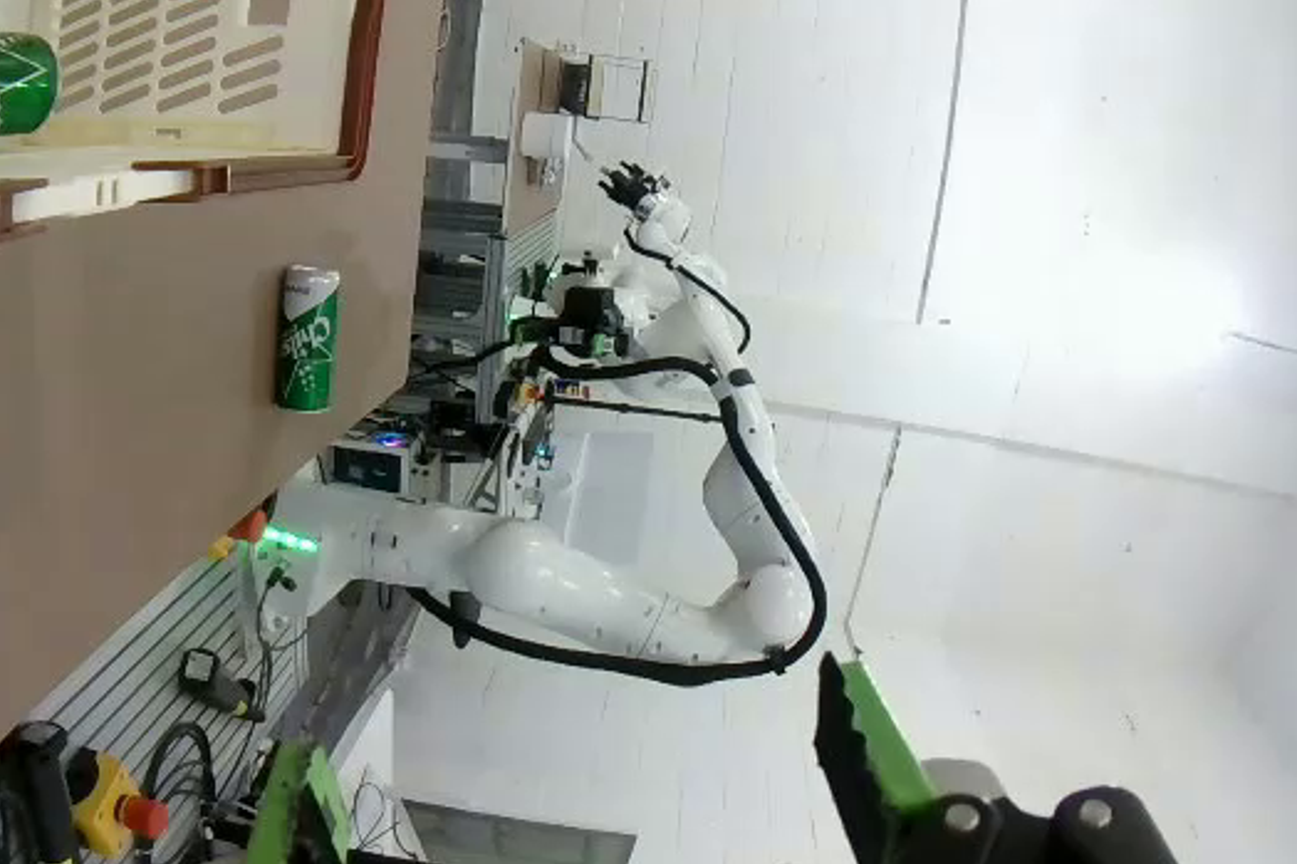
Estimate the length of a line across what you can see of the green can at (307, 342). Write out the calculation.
Physical size ≈ 13.3 cm
Edge pixels: (304, 412), (311, 268)
Size in the image = √((311 - 304)² + (412 - 268)²) = 144 px
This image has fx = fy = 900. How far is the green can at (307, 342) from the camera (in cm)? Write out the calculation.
Distance from the camera = focal length × physical size / size in the image = 900 × 13.3 / 144 = 83.1 cm
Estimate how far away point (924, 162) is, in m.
3.865
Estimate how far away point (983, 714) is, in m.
4.039
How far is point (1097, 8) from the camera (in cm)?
332.5
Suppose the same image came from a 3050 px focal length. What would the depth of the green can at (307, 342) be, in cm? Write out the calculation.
Distance from the camera = focal length × physical size / size in the image = 3050 × 13.3 / 144 = 281.7 cm
